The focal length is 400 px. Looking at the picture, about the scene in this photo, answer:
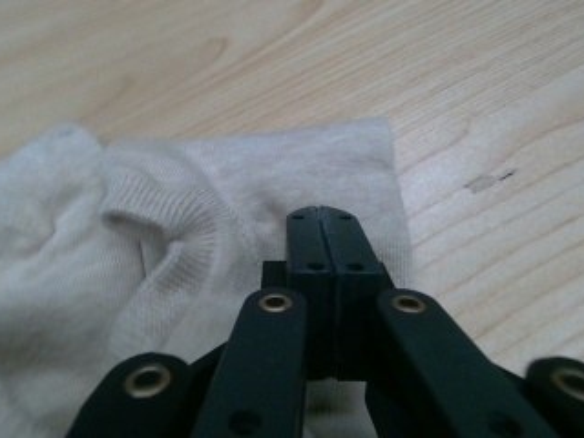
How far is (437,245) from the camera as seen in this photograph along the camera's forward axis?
0.118 metres

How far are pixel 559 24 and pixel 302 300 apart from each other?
172mm

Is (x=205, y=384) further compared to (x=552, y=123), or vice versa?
(x=552, y=123)

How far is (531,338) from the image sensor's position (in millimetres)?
105

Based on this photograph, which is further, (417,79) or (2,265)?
(417,79)

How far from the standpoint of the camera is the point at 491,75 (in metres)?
0.152

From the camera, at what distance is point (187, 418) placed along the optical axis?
0.054m

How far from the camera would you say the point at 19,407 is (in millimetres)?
81

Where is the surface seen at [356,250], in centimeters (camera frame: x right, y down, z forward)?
(1.3, 0.7, 8.3)

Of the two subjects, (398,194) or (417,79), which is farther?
(417,79)

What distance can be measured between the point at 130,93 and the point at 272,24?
0.223ft

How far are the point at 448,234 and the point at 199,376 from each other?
8.8cm

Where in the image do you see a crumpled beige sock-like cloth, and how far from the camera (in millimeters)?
[73,265], 97 millimeters

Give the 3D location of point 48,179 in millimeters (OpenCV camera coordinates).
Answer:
(-78, -13, 124)

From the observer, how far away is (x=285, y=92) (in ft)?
0.497

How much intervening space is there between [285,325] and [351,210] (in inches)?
1.93

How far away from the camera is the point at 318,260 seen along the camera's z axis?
79mm

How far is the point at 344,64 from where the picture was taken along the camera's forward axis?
0.158 meters
